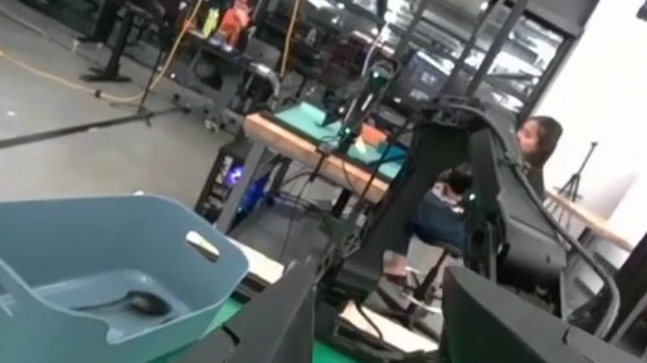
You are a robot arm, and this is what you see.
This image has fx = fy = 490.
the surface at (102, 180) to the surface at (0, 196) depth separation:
0.54 meters
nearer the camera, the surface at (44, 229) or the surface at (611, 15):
the surface at (44, 229)
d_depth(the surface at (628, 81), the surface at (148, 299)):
3.54 meters
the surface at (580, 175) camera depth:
4.27 meters
